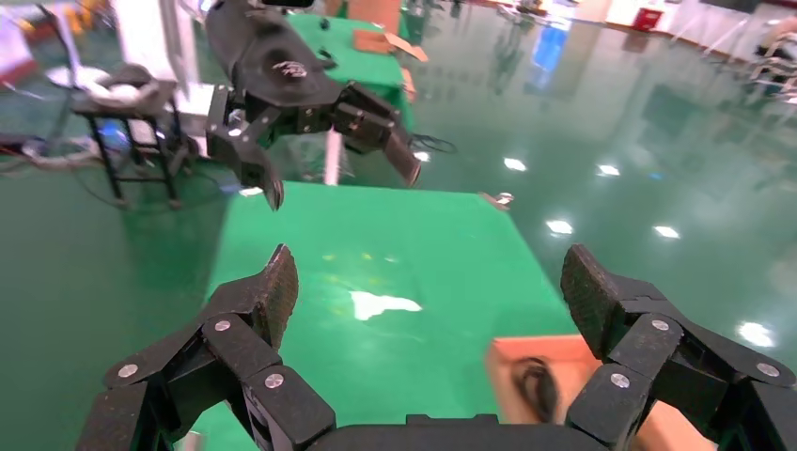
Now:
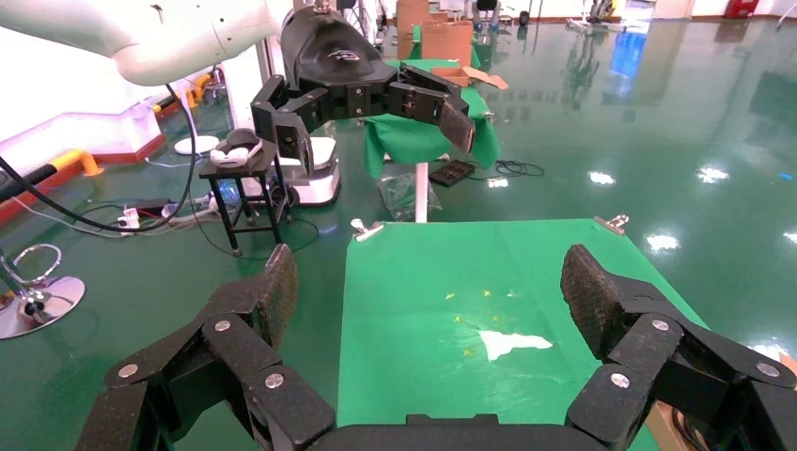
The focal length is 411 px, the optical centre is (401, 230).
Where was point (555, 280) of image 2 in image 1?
[436, 248]
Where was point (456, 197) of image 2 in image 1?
[369, 166]
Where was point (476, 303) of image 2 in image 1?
[355, 265]
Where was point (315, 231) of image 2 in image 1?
[215, 187]
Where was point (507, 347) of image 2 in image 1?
[379, 308]
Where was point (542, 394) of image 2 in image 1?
[403, 353]
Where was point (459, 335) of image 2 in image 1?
[330, 295]
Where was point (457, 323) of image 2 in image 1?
[331, 283]
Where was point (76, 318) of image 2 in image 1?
out of view
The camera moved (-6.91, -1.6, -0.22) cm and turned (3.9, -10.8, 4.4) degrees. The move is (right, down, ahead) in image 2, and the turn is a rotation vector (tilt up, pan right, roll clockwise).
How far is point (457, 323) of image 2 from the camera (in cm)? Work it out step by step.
Match in image 1: (331, 283)
Lens distortion: small
Corrected for the turn = (331, 283) rotated by (-3.9, 10.8, -4.4) degrees = (414, 313)
Shift in x = 414 − 457 = -43 px
Pixels from centre = 414 − 401 = 13 px
Depth = (focal length × move right − pixels from centre × move ahead) / shift = (411 × (-6.91) − 13 × (-0.22)) / (-43) = (-2840.01 − (-2.86)) / (-43) = -2837.15 / (-43) = 66.0 cm
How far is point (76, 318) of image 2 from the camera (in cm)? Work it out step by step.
Match in image 1: out of view, so can't triangulate
Estimated depth ≈ 155.2 cm
